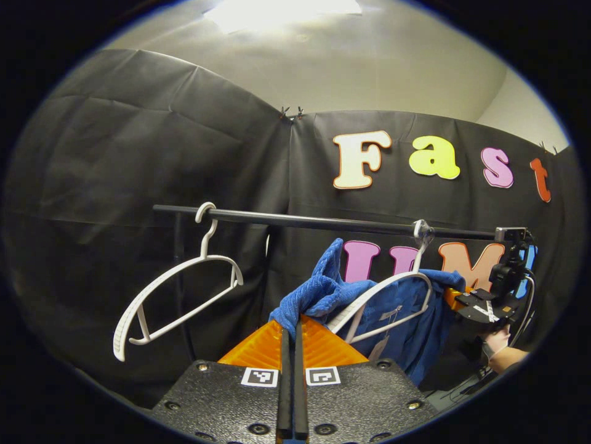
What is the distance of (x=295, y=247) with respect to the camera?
2.877ft

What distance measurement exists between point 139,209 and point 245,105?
0.67m

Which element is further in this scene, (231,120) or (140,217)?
(231,120)

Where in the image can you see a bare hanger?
[175,290]

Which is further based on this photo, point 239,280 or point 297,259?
point 297,259

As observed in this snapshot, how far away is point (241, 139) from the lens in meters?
0.73

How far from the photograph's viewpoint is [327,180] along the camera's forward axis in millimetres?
878

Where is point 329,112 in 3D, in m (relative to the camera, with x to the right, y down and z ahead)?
(0.195, -0.705, 0.949)

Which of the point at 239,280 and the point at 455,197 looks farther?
the point at 455,197

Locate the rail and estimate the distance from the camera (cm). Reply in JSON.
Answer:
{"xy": [322, 223], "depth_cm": 26.3}

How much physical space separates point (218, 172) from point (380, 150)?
0.69m

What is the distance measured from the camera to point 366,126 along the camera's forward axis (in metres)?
0.83

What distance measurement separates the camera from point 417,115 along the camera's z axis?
0.71m

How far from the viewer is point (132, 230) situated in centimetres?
38.8

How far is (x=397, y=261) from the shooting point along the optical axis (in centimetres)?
66.4

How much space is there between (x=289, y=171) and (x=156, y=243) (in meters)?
0.74

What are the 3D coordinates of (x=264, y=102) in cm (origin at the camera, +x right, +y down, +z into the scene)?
(-15.7, -69.8, 83.5)

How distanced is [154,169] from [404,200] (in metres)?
0.88

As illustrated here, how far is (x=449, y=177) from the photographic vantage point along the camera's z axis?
61.1 cm
